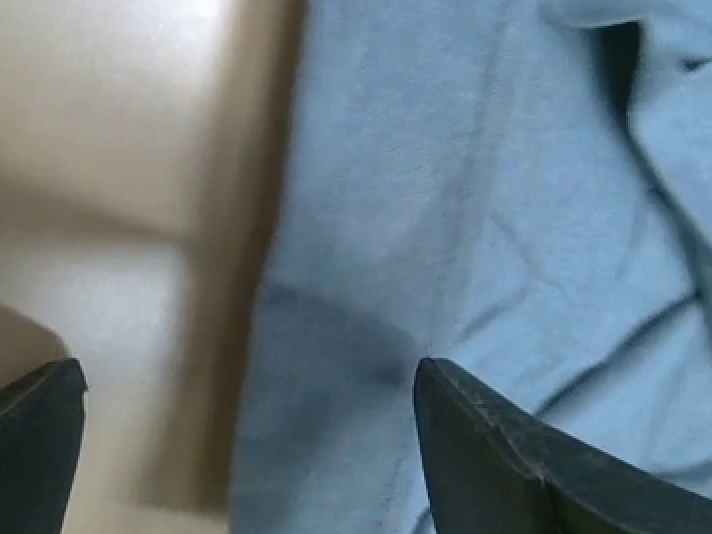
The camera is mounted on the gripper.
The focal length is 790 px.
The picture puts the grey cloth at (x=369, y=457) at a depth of 16cm.
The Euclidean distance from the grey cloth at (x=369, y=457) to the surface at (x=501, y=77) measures 8cm.
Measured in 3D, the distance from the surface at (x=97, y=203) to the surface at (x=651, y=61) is 12cm.
